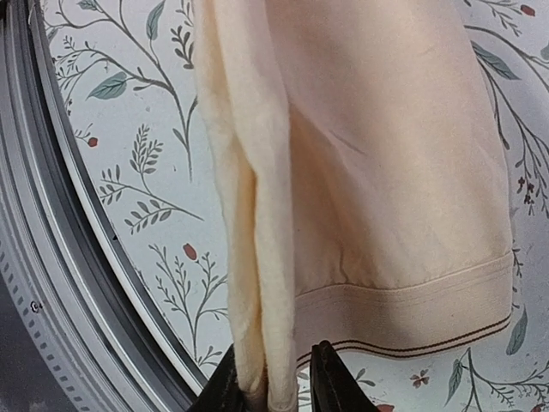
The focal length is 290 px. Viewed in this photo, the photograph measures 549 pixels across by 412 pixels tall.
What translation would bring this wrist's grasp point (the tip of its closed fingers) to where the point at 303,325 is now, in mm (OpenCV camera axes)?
(11, 2, 29)

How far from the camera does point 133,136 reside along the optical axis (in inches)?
5.36

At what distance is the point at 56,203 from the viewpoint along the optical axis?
16.2 centimetres

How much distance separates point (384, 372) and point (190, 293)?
103 mm

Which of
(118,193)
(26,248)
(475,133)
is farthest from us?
(26,248)

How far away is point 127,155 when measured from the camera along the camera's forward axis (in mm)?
138

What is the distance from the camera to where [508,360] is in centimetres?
10.2

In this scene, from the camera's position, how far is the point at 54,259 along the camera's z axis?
0.160 meters

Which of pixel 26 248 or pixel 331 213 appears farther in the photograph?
pixel 26 248

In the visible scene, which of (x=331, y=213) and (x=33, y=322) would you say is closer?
(x=331, y=213)

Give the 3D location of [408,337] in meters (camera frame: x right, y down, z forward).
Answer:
(0.059, 0.060, 0.112)

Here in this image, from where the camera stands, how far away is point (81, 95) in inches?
5.66

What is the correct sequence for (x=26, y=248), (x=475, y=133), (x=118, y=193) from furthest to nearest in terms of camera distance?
(x=26, y=248) → (x=118, y=193) → (x=475, y=133)

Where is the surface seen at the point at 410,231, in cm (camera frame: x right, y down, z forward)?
(5.3, 1.1, 10.8)

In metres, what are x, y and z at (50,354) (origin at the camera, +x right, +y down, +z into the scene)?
(-0.194, 0.129, 0.175)

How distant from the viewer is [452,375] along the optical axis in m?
0.109

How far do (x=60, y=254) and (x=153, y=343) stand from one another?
0.089 m

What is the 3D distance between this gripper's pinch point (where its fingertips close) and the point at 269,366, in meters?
0.017

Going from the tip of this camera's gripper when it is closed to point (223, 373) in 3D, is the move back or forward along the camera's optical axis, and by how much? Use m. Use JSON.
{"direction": "back", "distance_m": 0.026}

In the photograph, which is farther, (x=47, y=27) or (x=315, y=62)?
(x=47, y=27)

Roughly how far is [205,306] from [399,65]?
5.50 inches

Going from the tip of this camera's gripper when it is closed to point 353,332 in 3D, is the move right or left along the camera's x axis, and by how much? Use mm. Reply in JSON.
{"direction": "right", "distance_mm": 33}

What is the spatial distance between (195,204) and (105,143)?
0.068 m

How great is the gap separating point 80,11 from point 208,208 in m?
0.174

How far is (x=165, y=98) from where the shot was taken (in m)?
0.130

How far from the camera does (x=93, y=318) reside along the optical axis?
0.158 metres

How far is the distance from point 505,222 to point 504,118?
0.045 metres
